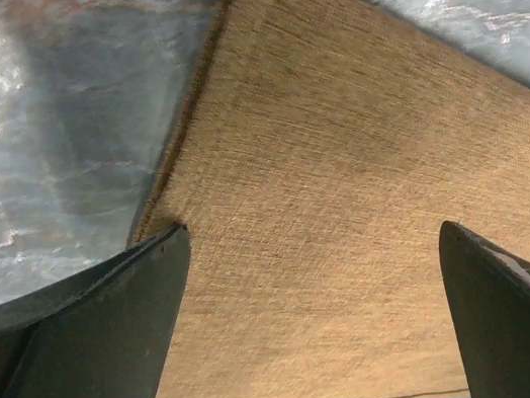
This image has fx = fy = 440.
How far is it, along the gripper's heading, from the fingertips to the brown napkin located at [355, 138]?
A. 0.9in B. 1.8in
A
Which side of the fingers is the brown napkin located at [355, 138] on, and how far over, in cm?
Right by 1.5cm
